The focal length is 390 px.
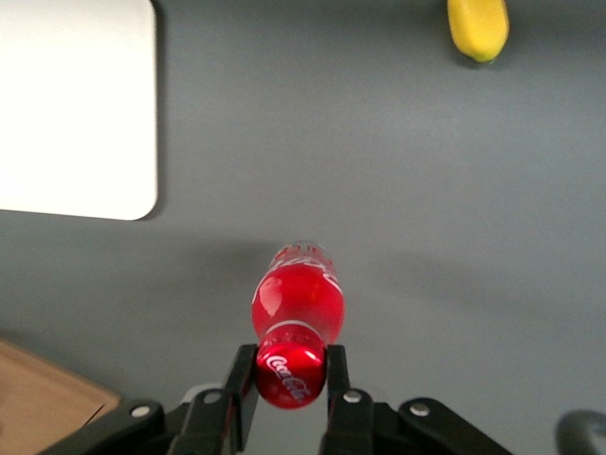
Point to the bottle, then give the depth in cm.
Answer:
(297, 303), 17.7 cm

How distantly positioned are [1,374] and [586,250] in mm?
760

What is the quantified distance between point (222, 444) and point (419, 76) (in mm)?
443

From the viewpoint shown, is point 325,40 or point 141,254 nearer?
point 325,40

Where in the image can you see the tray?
(70, 103)

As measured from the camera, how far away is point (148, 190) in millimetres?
485

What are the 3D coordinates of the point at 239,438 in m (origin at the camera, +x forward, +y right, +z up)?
(0.119, -0.020, -0.066)

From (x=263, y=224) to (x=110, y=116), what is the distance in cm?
22.4

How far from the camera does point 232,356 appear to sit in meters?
0.527

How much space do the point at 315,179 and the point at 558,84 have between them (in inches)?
11.76

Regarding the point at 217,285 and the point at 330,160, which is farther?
the point at 217,285

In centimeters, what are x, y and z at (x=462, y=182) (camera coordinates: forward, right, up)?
(46.5, 19.2, 5.5)

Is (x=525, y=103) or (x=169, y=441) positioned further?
(x=525, y=103)

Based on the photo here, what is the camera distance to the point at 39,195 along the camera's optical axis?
49.4 centimetres

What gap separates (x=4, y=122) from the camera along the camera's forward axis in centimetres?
47.8

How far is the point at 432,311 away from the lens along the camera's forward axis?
1.636ft

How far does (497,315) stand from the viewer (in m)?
0.495

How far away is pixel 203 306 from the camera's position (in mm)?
514

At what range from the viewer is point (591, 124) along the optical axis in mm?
444
